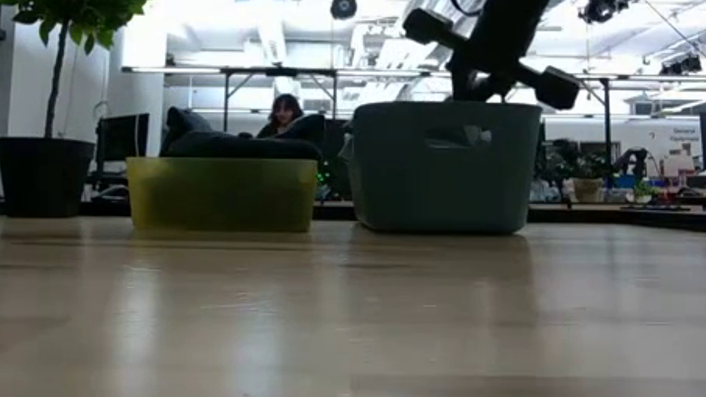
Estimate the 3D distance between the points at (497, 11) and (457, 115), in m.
0.13
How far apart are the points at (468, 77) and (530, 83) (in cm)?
6.2
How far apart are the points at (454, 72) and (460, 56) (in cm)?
1.8
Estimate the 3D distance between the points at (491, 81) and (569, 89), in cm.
7.6
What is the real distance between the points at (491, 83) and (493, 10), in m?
0.08
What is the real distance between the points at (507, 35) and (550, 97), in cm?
7.4
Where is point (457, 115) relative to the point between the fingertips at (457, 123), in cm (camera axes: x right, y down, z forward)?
-0.4, -0.8, -1.4
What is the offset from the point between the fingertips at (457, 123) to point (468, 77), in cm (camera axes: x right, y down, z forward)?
-0.3, -4.8, -5.0
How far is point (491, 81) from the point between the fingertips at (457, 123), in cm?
7.2
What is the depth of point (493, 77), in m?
0.54
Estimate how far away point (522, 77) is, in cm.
51.9
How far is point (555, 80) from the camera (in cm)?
49.7
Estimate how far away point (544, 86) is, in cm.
49.7
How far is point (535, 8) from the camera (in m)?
0.49
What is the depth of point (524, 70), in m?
0.52
